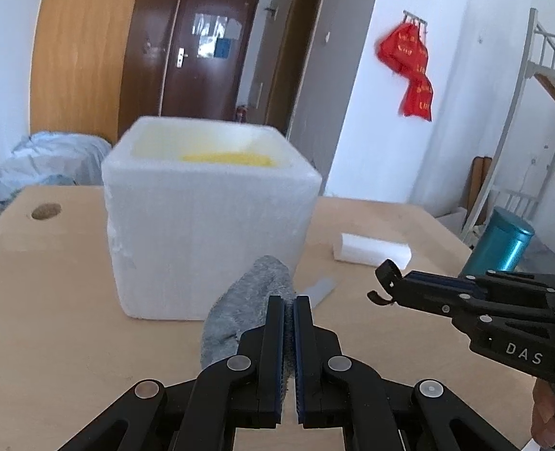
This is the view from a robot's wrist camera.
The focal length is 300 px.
**Question:** Checking: how far is the open white foam box at pixel column 208, row 230 from my camera right now? [m] Return JSON.
**Answer:** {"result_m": 0.23}

**Question:** What is the depth value of the spot at column 206, row 114? [m] Return JSON.
**Answer:** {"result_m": 3.79}

**Question:** Please tell me the depth of the teal cylinder at pixel column 499, row 247 as seen from the camera. [m] Return JSON.
**Answer:** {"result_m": 0.36}

**Question:** Can you tell how far the spot at column 329, row 65 is from the camera? [m] Return JSON.
**Answer:** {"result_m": 1.76}

